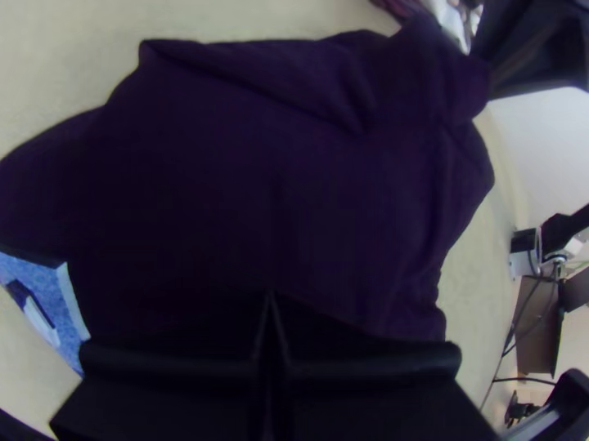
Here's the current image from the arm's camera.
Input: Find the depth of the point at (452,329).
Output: ~10 in
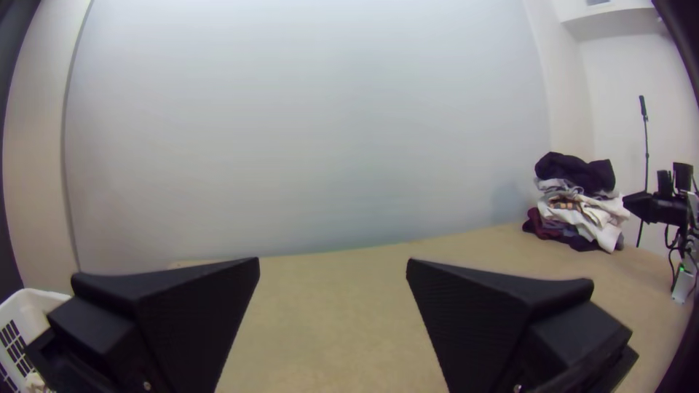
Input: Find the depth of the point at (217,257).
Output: ~22 in
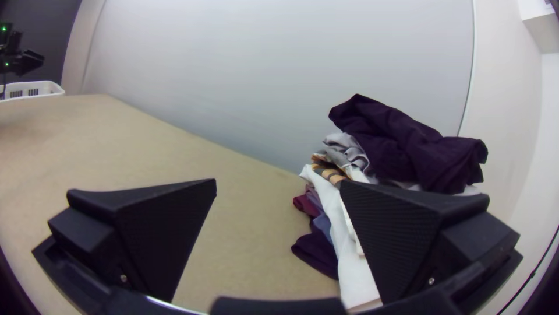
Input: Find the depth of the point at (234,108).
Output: ~25 in
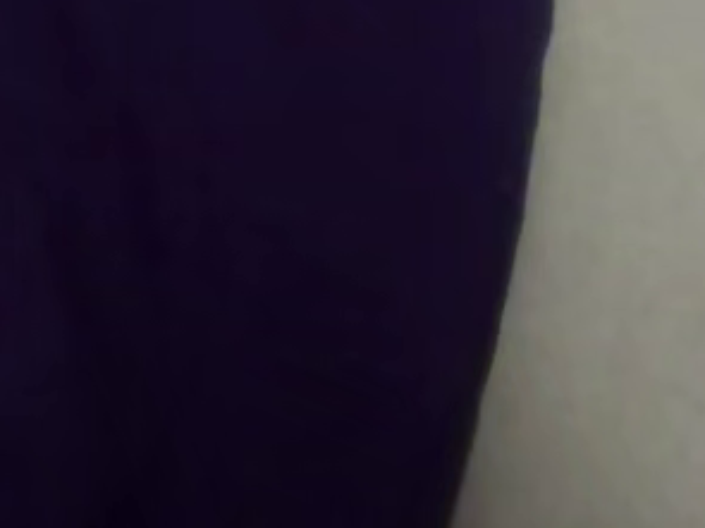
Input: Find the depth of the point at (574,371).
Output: ~5 in
